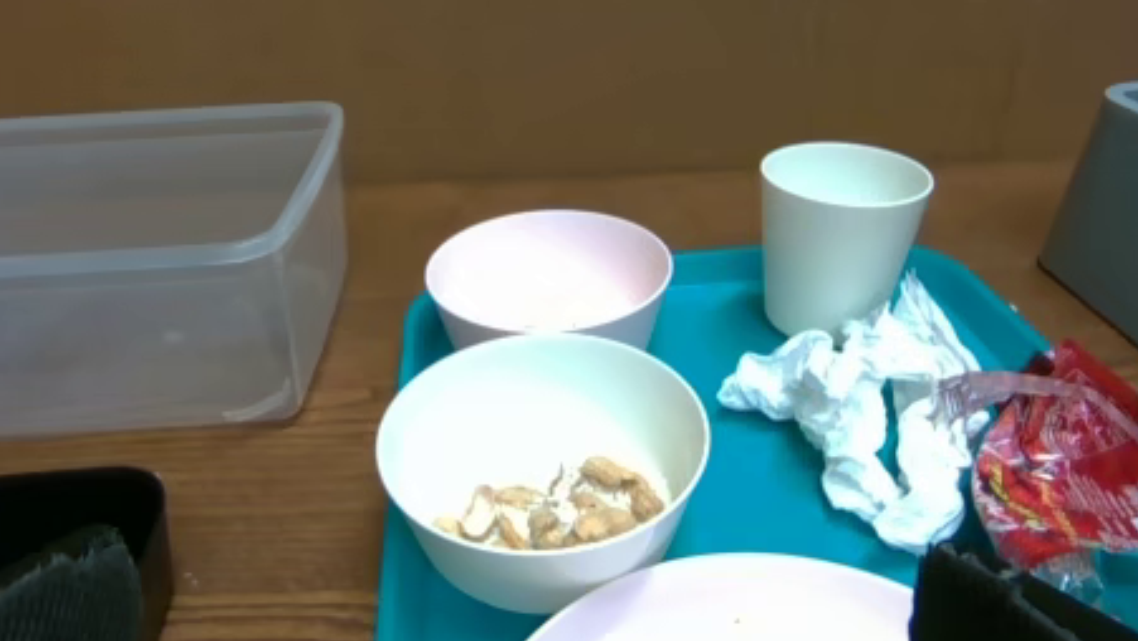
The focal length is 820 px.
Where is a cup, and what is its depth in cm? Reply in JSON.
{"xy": [854, 177], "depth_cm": 40.2}
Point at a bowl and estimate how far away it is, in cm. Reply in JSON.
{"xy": [538, 402], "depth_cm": 33.1}
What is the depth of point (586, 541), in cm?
27.7
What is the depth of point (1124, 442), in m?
0.289
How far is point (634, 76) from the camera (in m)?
0.575
